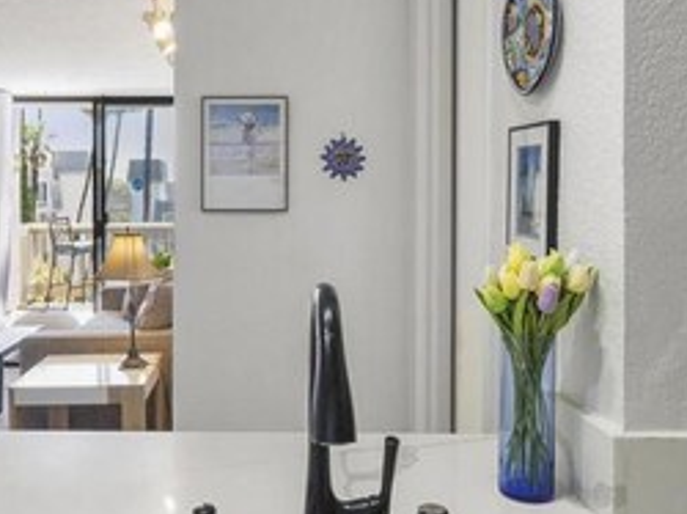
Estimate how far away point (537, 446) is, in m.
1.076
